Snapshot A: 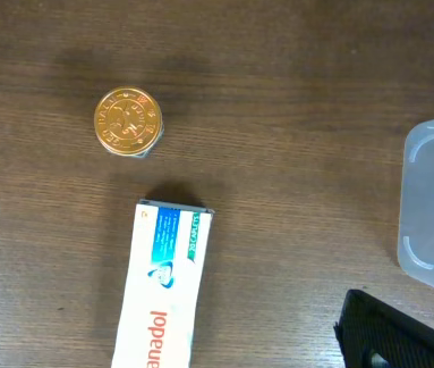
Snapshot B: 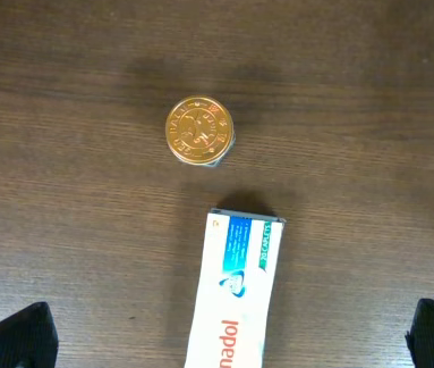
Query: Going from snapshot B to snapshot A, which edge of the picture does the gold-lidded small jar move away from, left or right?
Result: Right
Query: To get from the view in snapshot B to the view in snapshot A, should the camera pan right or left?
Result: Right
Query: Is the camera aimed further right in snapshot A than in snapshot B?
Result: Yes
